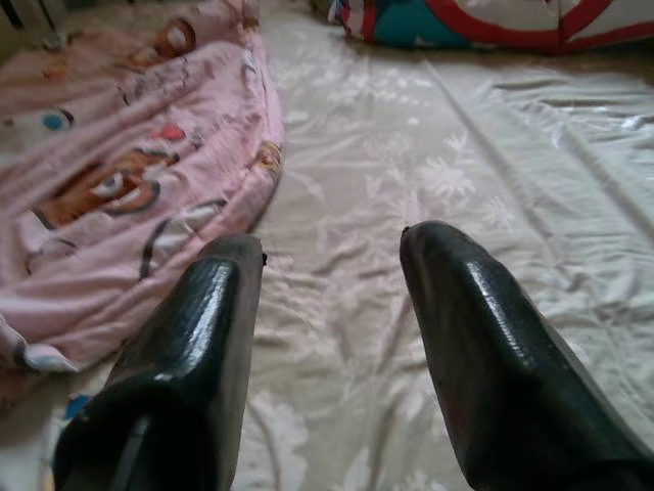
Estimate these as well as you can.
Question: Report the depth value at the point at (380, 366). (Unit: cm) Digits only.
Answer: 40.6

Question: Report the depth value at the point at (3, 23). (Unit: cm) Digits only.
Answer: 126.2

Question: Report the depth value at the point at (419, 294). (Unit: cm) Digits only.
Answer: 8.8

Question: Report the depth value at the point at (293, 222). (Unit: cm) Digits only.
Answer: 54.9

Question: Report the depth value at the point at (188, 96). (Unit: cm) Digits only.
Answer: 75.9

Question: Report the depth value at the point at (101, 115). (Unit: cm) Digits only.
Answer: 69.6

